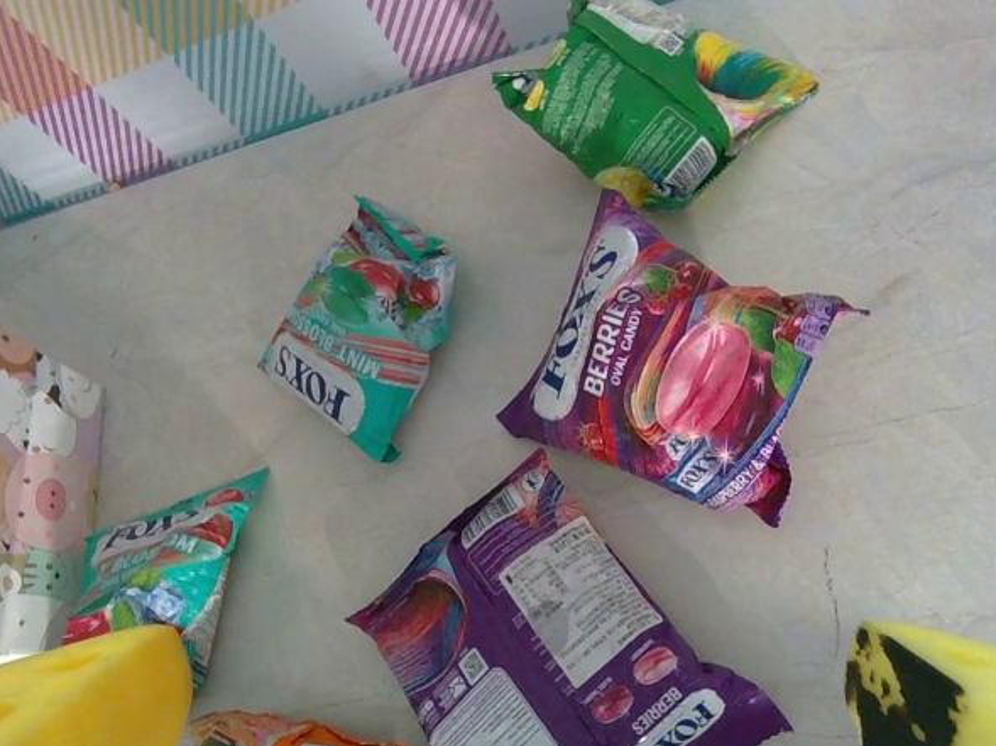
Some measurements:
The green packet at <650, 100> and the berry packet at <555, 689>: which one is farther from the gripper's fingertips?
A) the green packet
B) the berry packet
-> A)
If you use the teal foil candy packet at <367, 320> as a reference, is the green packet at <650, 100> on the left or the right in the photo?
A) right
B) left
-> A)
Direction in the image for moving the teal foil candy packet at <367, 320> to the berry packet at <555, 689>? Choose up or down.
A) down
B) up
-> A)
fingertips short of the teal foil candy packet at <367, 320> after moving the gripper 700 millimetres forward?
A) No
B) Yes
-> A)
